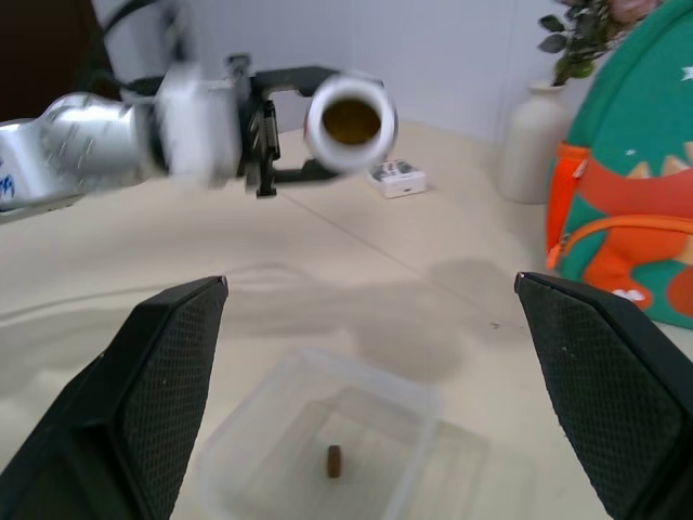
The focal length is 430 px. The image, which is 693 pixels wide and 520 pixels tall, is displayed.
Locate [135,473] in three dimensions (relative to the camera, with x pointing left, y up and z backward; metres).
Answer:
(0.029, -0.031, -0.060)

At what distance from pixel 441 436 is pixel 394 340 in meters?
0.091

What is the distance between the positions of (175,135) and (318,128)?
0.080 meters

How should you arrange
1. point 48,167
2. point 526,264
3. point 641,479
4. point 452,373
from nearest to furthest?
point 641,479 < point 48,167 < point 452,373 < point 526,264

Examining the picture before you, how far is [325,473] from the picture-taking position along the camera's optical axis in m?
0.258

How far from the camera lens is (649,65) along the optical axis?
0.322 m

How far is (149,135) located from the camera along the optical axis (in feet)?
0.795

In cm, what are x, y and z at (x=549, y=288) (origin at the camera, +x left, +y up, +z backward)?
(-4.3, -0.6, -8.9)

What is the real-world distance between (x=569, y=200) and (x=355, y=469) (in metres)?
0.289

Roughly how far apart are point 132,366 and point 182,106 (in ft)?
0.651

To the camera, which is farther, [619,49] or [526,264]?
[526,264]

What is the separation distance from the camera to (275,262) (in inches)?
17.85

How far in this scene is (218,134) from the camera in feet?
0.783

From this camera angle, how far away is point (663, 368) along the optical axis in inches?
2.40

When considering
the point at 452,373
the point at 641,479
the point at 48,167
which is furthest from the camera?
the point at 452,373

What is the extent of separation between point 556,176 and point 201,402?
15.17 inches

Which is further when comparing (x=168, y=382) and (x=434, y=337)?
(x=434, y=337)

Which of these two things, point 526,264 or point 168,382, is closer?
point 168,382

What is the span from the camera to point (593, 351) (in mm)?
73

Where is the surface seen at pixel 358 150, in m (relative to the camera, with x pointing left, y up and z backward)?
(-0.009, 0.056, -0.222)

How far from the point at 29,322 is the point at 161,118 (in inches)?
10.85

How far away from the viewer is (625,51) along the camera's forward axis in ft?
1.080

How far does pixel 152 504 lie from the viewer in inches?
2.49
